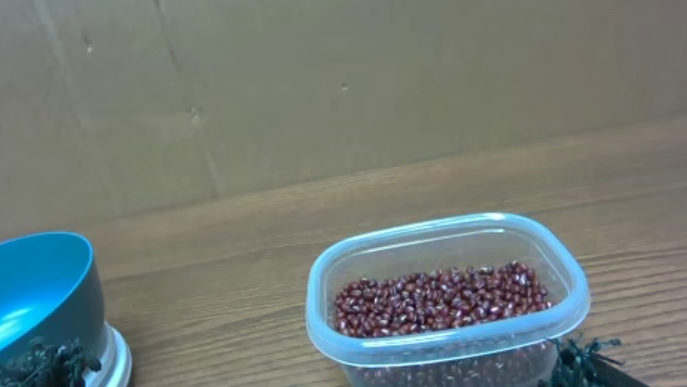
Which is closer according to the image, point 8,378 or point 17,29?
point 8,378

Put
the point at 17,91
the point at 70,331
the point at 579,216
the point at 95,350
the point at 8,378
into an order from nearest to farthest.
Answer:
the point at 8,378, the point at 70,331, the point at 95,350, the point at 579,216, the point at 17,91

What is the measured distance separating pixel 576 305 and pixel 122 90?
540 mm

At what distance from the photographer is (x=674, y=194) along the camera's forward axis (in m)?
0.455

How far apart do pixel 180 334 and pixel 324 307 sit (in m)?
0.164

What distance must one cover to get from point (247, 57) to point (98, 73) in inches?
7.18

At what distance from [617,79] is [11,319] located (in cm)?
68.4

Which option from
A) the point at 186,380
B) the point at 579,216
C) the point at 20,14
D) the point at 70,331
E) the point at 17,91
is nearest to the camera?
the point at 70,331

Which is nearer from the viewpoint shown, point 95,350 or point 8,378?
point 8,378

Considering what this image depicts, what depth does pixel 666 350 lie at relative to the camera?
303mm

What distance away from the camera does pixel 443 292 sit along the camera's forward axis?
1.040 ft

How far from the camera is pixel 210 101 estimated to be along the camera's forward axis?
58.8cm

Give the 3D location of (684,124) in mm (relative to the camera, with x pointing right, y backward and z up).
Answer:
(398, -581, 81)

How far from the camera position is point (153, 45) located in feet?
1.827

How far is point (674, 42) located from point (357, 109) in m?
0.378

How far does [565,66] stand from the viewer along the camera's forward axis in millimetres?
589

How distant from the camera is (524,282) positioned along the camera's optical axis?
319 millimetres

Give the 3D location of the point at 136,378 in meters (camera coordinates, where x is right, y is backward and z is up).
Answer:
(-0.159, -0.360, -0.142)

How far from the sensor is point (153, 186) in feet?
2.072

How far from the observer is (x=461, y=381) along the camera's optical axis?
0.270 metres

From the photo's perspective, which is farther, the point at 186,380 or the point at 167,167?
the point at 167,167

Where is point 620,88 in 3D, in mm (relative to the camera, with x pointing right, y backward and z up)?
(338, -604, 128)

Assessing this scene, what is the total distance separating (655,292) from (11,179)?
0.722 m
